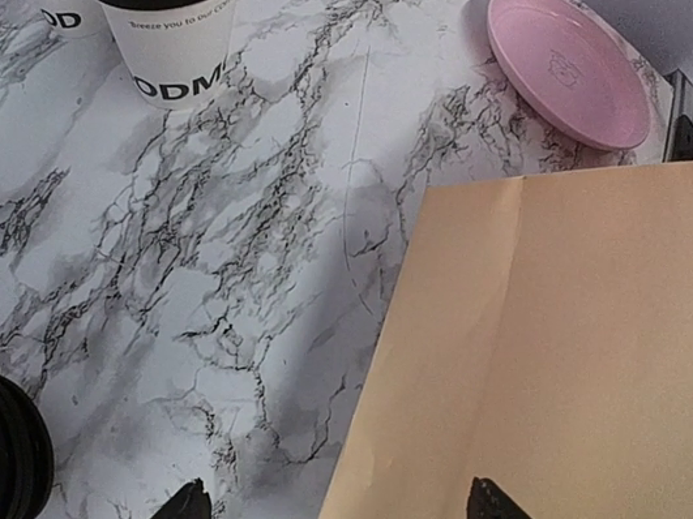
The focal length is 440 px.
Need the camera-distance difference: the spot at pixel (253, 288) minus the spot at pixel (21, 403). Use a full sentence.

Along the depth axis, the spot at pixel (253, 288) lies beyond the spot at pixel (21, 403) by 77 millimetres.

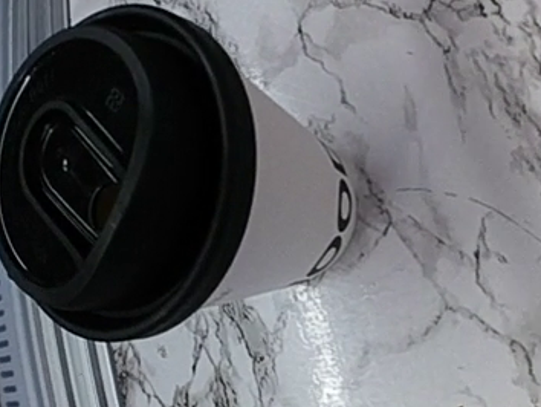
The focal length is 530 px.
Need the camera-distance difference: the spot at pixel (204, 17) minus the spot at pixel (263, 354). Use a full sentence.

Along the depth axis, the spot at pixel (204, 17) lies beyond the spot at pixel (263, 354) by 40 millimetres.

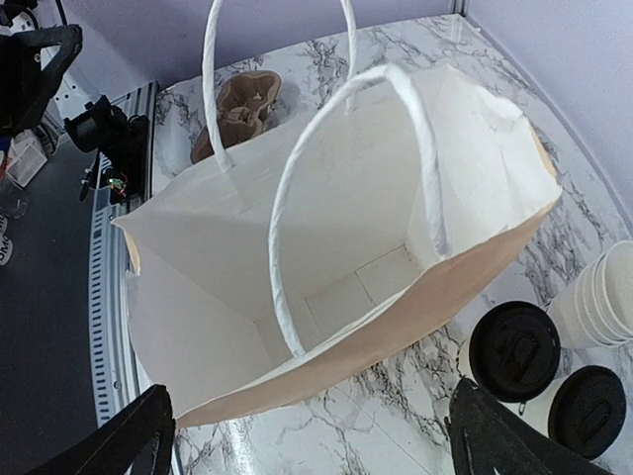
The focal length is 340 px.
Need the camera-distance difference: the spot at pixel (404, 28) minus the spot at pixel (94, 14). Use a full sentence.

Along the depth axis, the spot at pixel (404, 28) lies beyond the spot at pixel (94, 14) by 128 millimetres.

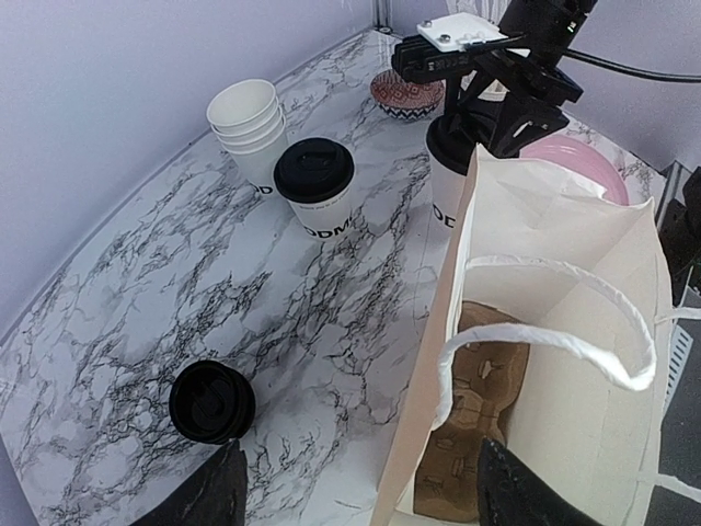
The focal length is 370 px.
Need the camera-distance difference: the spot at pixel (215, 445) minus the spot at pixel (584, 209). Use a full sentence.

Along the depth axis, the spot at pixel (215, 445) lies beyond the spot at pixel (584, 209) by 192 millimetres.

